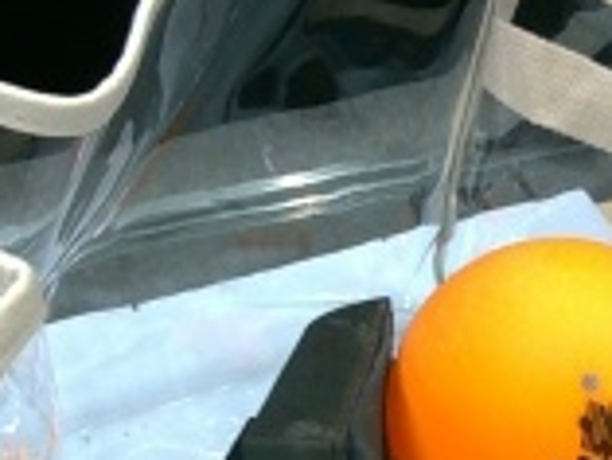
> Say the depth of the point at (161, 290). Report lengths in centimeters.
41.1 cm
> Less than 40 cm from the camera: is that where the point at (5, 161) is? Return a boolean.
true
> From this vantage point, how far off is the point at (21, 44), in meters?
1.207 m
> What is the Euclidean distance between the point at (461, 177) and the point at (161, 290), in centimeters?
16.2 cm
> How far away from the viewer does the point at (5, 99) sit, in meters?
0.200 m
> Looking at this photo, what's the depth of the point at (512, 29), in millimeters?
263 mm
